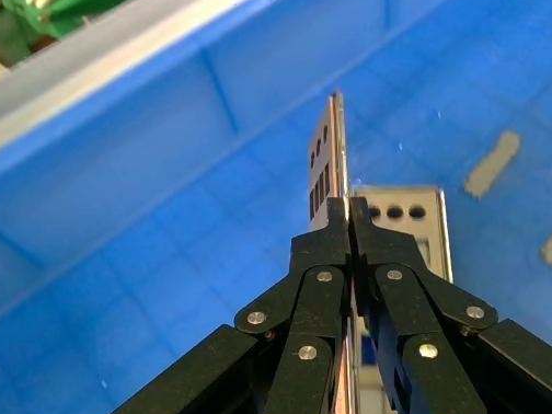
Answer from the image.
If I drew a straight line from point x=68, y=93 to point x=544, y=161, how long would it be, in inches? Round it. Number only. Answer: 11
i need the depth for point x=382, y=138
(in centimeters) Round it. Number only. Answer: 26
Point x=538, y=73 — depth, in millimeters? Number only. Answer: 264
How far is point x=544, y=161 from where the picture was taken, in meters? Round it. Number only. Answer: 0.23
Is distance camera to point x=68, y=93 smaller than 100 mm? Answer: no
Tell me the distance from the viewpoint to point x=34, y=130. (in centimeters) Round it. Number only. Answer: 21
